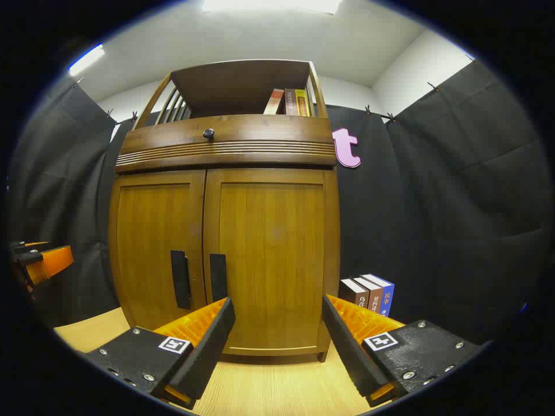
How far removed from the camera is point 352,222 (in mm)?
925

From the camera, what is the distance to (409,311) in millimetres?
776

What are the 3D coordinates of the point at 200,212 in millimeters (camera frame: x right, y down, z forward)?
(-165, 11, 371)

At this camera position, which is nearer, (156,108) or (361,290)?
(361,290)

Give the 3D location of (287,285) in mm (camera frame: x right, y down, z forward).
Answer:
(21, 182, 355)

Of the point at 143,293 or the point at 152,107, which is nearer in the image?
the point at 143,293

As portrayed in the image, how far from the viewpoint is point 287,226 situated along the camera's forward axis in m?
0.372

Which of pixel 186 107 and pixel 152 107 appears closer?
pixel 152 107

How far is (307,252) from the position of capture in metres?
0.364

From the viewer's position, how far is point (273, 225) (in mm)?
373

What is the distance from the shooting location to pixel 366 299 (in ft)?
1.307

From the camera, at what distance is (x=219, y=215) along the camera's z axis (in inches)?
14.65

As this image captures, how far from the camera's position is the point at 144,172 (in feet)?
1.230

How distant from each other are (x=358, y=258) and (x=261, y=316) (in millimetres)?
725

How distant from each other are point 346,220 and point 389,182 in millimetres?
409

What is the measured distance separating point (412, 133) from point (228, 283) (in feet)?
4.522

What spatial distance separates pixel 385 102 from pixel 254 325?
238.9 cm

